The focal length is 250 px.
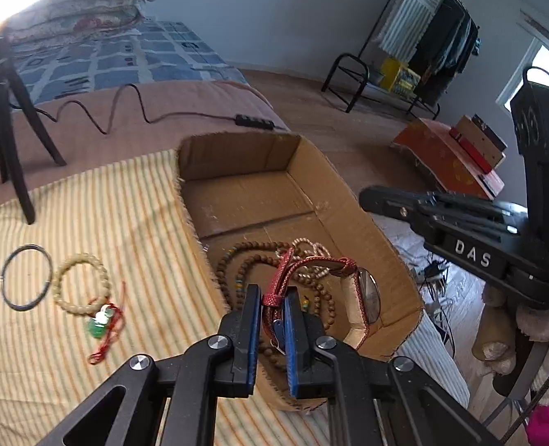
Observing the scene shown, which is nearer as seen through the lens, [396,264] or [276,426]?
[276,426]

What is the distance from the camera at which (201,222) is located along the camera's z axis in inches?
9.68

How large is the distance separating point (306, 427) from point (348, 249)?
7.64 inches

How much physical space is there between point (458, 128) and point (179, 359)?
1.884 m

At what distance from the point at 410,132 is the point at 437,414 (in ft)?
5.253

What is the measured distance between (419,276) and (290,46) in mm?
1685

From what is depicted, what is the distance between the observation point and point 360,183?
1036 millimetres

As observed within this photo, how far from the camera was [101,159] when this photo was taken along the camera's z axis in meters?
0.263

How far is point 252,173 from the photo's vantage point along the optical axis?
31.7 centimetres

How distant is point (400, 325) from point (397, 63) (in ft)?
6.719

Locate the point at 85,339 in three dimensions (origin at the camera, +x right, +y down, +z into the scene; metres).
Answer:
(-0.152, 0.093, 0.144)

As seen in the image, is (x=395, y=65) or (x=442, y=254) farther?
(x=395, y=65)

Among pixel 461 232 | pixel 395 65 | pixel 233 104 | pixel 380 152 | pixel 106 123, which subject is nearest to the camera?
pixel 461 232

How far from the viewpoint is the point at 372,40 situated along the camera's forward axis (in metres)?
1.315

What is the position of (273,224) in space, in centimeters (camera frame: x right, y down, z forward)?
(-0.1, 0.1, 27.9)

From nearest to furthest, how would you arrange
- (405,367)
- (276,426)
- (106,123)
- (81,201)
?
(405,367)
(276,426)
(81,201)
(106,123)

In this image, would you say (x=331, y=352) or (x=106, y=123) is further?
(x=106, y=123)

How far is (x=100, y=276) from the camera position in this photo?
17.9cm

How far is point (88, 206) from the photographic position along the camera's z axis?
0.707 feet

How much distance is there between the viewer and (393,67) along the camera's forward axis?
1545 mm

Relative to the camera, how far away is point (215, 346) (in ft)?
0.240

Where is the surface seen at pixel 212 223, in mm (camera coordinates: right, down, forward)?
(-62, 0, 250)

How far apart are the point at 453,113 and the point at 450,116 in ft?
0.179
